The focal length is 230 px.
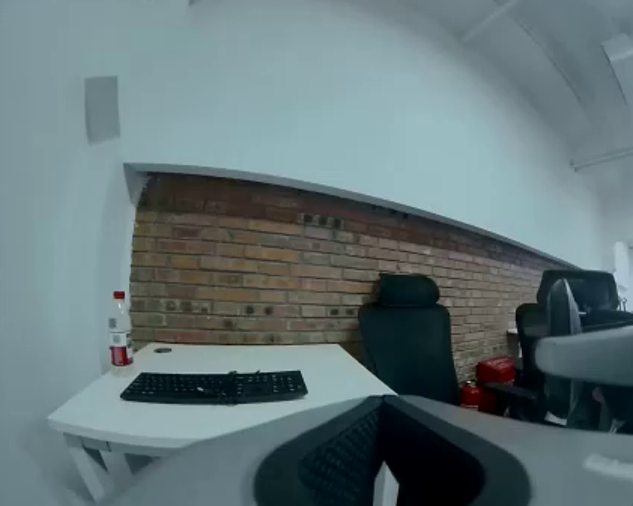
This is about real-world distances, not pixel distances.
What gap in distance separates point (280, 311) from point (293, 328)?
0.09 m

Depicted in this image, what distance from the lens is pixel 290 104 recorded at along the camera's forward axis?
0.92 metres

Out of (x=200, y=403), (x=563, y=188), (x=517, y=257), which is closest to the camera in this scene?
(x=200, y=403)

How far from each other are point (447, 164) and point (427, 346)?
96.1 centimetres

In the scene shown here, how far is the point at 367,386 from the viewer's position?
1.753ft

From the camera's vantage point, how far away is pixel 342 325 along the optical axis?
100.0cm

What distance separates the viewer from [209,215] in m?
0.95

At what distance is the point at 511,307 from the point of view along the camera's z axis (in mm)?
1283

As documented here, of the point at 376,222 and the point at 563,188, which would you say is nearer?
the point at 376,222

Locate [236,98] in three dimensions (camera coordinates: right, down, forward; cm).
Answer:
(-34.2, -62.3, 86.7)

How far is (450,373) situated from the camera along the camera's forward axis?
0.81 m

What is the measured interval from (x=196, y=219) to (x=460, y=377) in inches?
65.96

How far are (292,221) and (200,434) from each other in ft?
2.73

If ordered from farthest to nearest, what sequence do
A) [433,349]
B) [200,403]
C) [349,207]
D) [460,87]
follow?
[460,87] → [349,207] → [433,349] → [200,403]

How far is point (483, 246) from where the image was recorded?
1.26 metres

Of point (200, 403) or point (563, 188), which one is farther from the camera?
point (563, 188)

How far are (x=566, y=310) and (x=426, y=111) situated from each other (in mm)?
1365

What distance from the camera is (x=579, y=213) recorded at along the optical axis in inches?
62.97

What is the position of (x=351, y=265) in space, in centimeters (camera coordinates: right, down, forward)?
(15.8, 5.4, 104.8)

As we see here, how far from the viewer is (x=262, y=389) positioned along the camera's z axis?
18.91 inches

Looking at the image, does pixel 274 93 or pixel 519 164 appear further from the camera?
pixel 519 164

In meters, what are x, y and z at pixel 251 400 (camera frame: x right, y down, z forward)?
(-0.158, 0.316, 0.447)

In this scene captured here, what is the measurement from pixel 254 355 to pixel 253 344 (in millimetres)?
129
